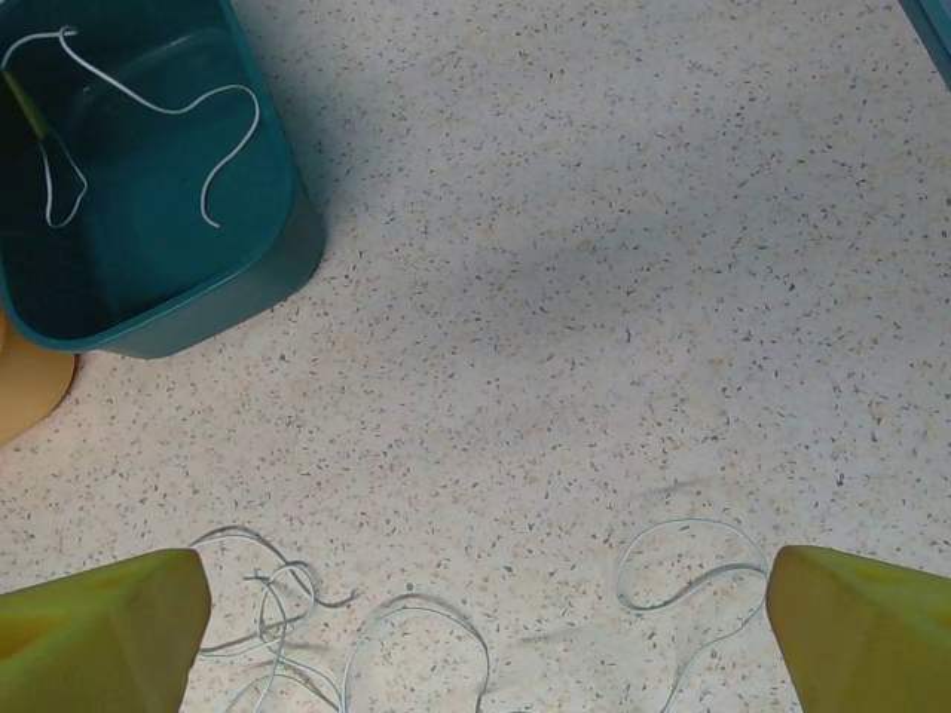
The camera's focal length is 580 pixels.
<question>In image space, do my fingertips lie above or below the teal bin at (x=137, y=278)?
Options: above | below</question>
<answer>below</answer>
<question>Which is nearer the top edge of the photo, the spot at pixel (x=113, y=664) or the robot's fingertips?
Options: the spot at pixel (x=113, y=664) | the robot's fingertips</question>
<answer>the robot's fingertips</answer>
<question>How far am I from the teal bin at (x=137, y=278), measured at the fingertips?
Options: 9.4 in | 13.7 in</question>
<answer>13.7 in</answer>
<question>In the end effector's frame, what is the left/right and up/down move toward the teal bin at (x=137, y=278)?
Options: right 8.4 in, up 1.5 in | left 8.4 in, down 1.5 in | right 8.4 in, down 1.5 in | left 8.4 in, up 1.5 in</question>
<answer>left 8.4 in, down 1.5 in</answer>
